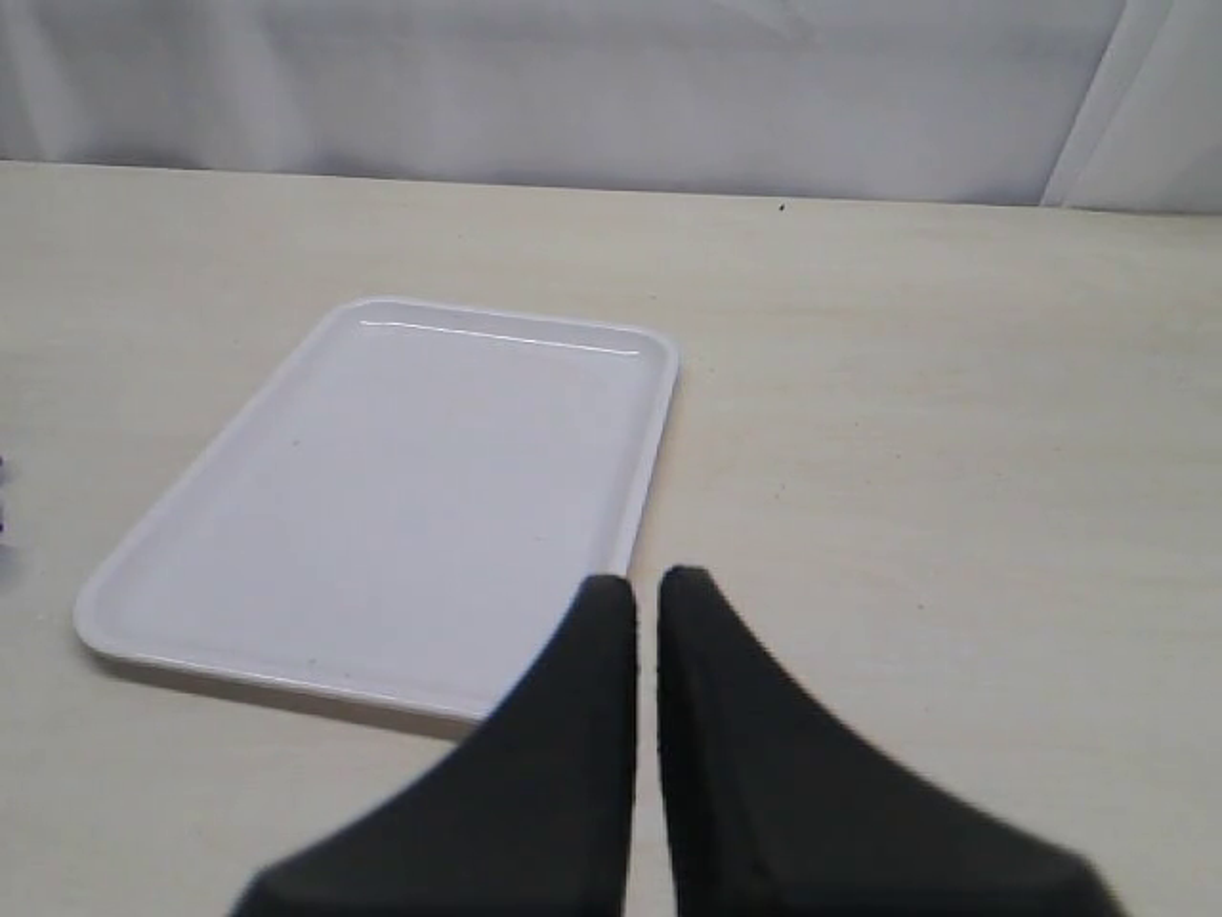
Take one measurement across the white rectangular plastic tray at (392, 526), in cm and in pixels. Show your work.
Actual span: about 19.0 cm
Opposite edges: (195, 464), (632, 538)
Span in the image = sqrt((632 - 195)^2 + (538 - 464)^2) = 443 px
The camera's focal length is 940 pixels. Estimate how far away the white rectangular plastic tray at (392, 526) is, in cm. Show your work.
Depth = focal length * actual span / span in the image = 940 * 19.0 / 443 = 40.3 cm
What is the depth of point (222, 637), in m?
0.339
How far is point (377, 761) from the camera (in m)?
0.302
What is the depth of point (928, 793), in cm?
6.6
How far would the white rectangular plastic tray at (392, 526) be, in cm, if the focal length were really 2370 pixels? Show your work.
Depth = focal length * actual span / span in the image = 2370 * 19.0 / 443 = 101.6 cm
